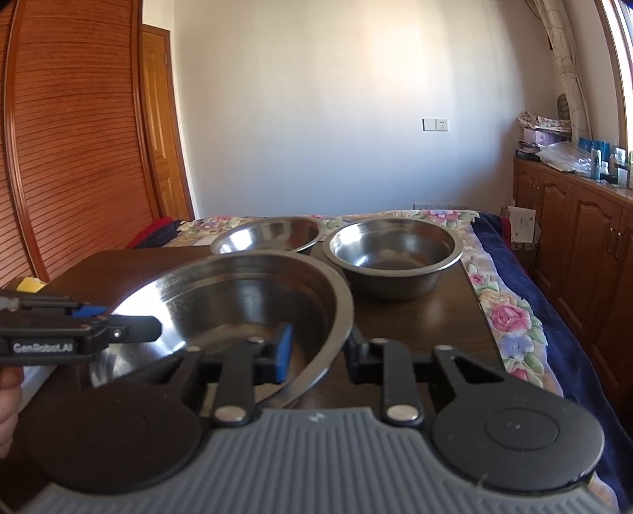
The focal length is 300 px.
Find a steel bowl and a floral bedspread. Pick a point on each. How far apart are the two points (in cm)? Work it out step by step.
Steel bowl: at (387, 257), depth ≈ 29.9 cm
Floral bedspread: at (517, 331), depth ≈ 51.4 cm
Gap across the image ≈ 38.9 cm
Depth gap = 51.4 - 29.9 = 21.5 cm
Total distance = √(gap across the image² + depth gap²) = √(38.9² + 21.5²) = 44.4 cm
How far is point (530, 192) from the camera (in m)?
1.426
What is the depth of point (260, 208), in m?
2.193
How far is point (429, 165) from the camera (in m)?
1.785
